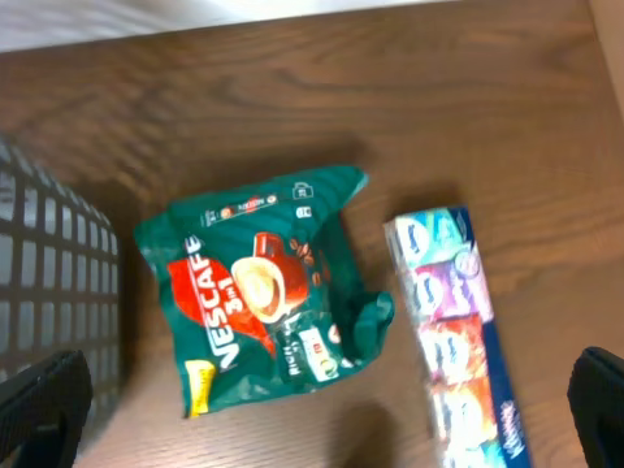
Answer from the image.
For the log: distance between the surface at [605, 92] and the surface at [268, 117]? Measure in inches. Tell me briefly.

About 15.7 inches apart.

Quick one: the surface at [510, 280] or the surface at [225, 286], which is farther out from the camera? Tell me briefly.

The surface at [510, 280] is farther.

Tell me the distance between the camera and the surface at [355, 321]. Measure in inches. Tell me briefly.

It's 14.4 inches away.

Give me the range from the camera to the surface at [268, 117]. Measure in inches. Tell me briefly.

Roughly 18.7 inches.

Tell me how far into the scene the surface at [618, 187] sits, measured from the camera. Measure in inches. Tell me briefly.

The surface at [618, 187] sits about 17.9 inches away.

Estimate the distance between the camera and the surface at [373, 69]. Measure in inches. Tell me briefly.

19.0 inches.

